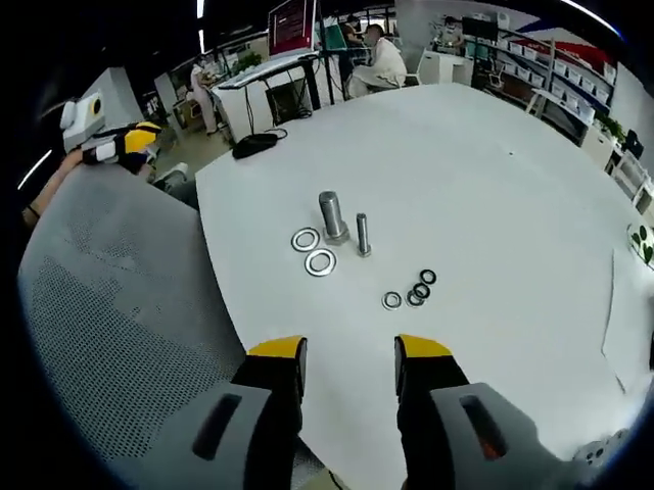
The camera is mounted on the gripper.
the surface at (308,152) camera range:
391 millimeters.
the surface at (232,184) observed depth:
369 millimeters.
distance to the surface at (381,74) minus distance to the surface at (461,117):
1175 millimeters.
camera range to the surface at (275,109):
2017 millimeters.
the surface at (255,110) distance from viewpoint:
1574 millimeters.
